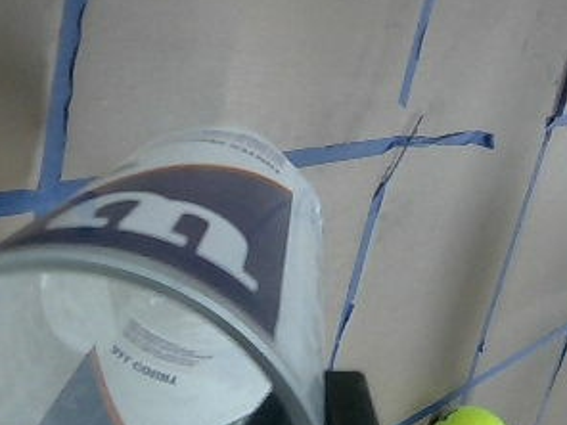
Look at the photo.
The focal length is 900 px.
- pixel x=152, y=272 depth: 13.4 centimetres
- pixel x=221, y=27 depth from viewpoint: 37.0 centimetres
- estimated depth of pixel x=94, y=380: 21.3 centimetres
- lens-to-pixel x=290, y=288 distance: 15.6 centimetres
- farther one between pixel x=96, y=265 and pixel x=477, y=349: pixel x=477, y=349
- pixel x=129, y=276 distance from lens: 13.5 centimetres
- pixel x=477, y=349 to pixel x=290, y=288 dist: 64.1 centimetres
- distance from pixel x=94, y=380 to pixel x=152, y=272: 8.8 centimetres
